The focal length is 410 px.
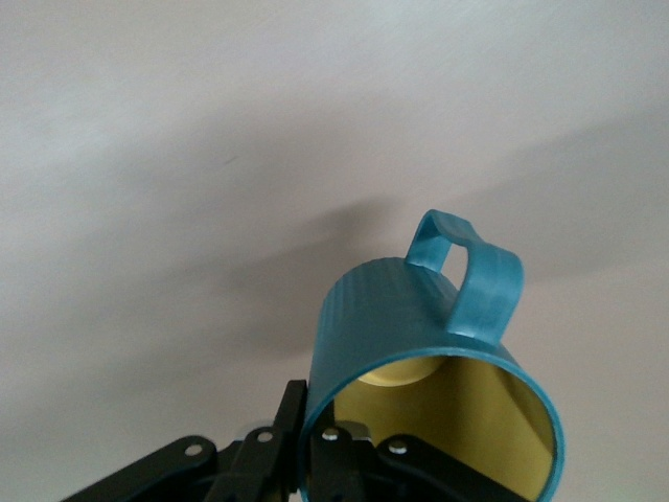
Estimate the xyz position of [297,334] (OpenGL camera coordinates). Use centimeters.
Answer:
(-3.1, -6.3, -31.1)

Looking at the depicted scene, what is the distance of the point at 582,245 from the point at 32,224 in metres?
0.379

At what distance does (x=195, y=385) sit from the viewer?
13.21 inches

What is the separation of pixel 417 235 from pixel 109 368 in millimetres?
289

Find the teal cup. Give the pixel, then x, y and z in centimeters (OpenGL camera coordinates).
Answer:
[402,329], at (2.0, -2.3, -12.0)

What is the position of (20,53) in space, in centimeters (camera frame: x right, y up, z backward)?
(-18.4, 11.6, -23.4)

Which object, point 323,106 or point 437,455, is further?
point 323,106

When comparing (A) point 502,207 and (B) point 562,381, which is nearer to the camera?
(A) point 502,207

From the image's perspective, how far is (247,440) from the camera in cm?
11.5

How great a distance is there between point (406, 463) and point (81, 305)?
29.6 centimetres

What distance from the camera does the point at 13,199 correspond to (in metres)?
0.272

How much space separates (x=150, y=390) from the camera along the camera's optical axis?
0.339 meters

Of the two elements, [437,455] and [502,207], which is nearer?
[437,455]

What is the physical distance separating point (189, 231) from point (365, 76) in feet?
0.503

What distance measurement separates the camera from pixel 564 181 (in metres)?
0.255

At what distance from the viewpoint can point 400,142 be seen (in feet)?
0.815

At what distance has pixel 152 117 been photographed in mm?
247

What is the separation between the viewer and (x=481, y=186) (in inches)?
10.16
